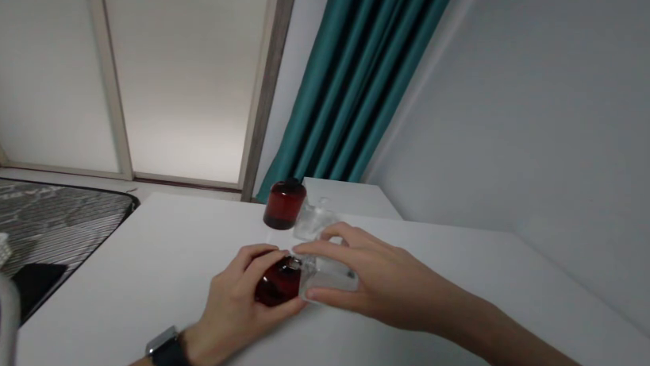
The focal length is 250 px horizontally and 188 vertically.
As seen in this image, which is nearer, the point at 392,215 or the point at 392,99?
the point at 392,99

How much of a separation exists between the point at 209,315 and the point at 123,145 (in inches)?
65.93

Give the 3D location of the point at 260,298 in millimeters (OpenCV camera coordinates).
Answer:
(-75, 170, 302)

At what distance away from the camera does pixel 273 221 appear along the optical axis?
21.67 inches

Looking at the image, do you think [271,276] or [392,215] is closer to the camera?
[271,276]

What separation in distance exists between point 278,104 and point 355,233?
1043mm

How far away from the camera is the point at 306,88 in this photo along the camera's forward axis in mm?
1016

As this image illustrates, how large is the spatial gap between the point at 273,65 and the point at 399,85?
0.555 metres

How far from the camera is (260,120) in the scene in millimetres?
1219

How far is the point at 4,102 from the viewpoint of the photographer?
1.031 metres

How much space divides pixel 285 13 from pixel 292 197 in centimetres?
100.9

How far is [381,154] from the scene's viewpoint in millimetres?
1495

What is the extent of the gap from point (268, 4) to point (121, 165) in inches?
62.99

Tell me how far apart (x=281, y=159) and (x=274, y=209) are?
850mm

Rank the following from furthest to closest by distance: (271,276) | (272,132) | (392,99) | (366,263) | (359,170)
(359,170) > (272,132) > (392,99) > (271,276) > (366,263)

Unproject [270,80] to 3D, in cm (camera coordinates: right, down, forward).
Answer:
(-24.8, -63.9, 106.8)

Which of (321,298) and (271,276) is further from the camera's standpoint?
(271,276)

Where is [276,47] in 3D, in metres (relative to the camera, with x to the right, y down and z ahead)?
(-0.200, -0.777, 0.955)

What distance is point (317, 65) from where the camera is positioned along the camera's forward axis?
936mm

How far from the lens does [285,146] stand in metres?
1.251

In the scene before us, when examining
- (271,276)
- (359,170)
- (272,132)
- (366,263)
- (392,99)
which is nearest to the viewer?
(366,263)

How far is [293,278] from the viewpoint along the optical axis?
0.314 meters

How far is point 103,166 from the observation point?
1490mm
